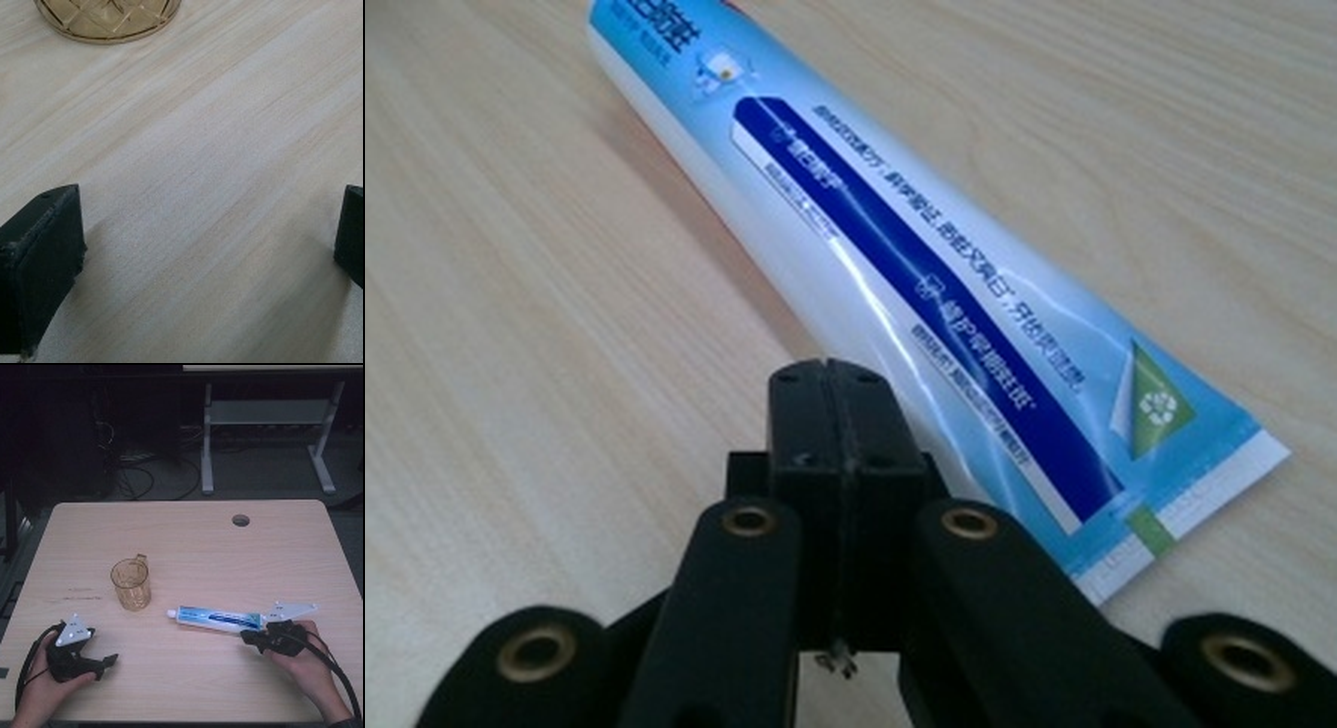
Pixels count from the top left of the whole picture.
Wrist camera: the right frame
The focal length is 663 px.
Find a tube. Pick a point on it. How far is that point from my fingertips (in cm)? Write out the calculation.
Where the fingertips would meet: at (807, 401), depth: about 11.2 cm
Tube: at (904, 260), depth: about 12.7 cm
Forward = object depth - fingertip depth = 12.7 - 11.2 = 1.5 cm
Right of the fingertips: about 2.0 cm
Down from the fingertips: about -2.7 cm
Straight-line distance = sqrt(forward^2 + right^2 + down^2) = sqrt(1.5^2 + 2.0^2 + (-2.7)^2) = 3.7 cm
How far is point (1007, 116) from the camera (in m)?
0.18
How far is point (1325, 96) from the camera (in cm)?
16.5
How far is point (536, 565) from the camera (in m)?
0.13
